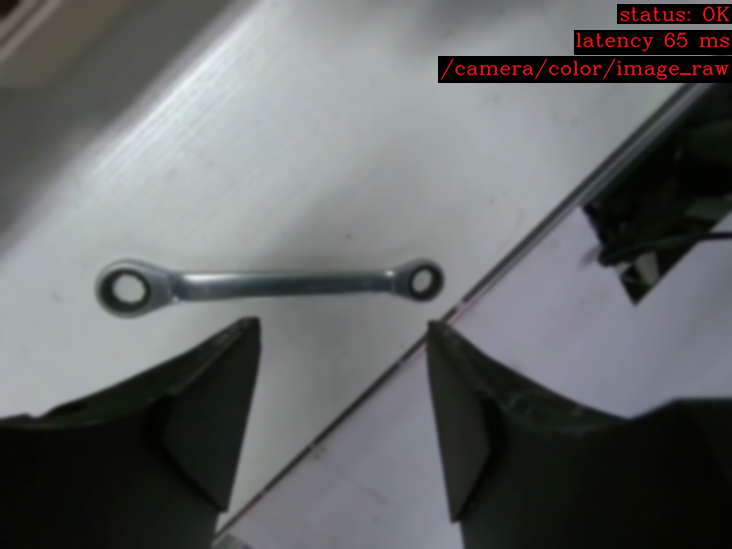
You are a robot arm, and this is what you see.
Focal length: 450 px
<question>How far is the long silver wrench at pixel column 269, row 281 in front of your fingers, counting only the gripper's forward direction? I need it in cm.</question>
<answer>10.8 cm</answer>
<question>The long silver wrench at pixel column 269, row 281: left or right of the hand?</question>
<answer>Left</answer>
